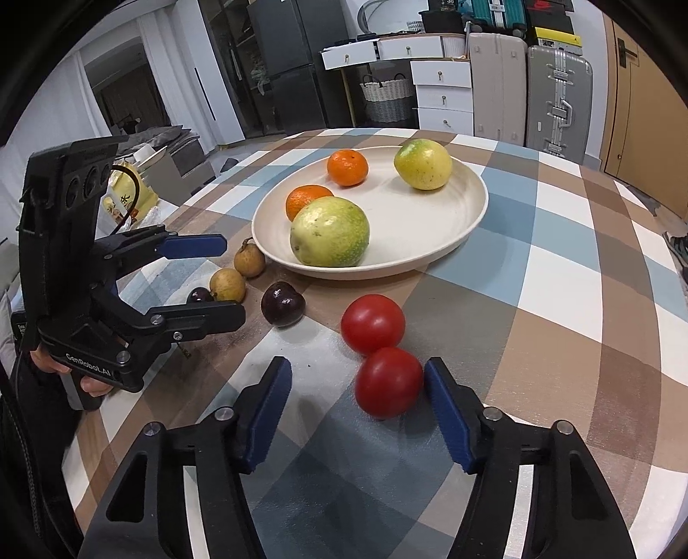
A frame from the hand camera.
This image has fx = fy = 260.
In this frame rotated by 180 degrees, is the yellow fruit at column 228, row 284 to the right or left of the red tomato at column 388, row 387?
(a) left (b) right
b
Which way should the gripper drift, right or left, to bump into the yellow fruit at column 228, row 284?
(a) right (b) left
b
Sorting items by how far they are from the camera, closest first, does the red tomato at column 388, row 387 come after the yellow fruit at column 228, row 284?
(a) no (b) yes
a
